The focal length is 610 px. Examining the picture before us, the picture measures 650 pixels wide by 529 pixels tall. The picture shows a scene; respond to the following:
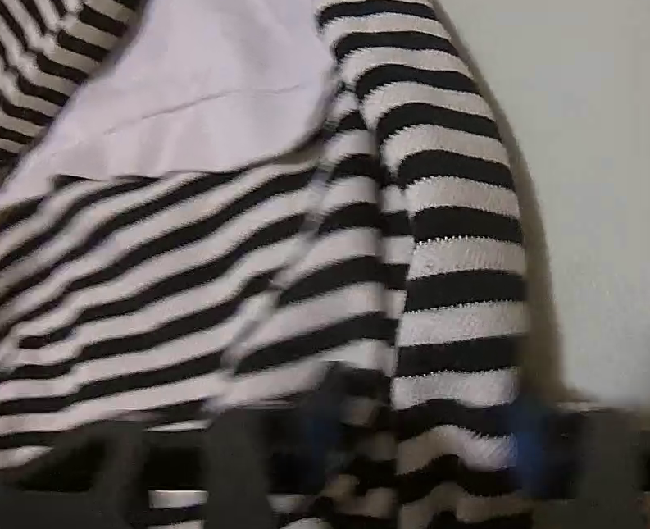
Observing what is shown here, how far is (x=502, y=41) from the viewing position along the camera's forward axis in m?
0.203

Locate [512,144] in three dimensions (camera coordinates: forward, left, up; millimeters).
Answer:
(195, -62, 40)

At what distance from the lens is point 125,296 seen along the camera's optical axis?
22.6 centimetres

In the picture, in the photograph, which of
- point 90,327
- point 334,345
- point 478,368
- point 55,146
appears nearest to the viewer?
point 478,368

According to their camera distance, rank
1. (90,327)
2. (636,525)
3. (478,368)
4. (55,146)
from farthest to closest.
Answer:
(55,146) > (90,327) > (478,368) > (636,525)

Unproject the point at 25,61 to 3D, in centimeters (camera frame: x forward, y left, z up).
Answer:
(27.5, 15.6, 9.9)

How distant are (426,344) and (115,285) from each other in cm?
13.8

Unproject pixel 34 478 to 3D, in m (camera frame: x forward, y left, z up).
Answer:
(0.078, 0.043, -0.031)

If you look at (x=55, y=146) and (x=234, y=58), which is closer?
(x=234, y=58)

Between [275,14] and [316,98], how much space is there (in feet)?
0.174

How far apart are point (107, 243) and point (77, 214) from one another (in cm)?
2.7

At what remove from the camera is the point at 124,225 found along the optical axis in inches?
9.62

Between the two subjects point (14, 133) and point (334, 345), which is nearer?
point (334, 345)

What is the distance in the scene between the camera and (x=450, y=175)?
150 millimetres

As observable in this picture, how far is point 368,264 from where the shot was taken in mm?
161

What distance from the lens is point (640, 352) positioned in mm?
165

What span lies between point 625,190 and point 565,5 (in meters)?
0.074

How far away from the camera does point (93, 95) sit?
284 mm

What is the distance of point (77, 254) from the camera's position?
0.243 m

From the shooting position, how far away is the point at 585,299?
0.176m

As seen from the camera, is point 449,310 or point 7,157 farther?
point 7,157

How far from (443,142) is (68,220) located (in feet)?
0.579

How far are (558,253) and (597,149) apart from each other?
0.121 feet
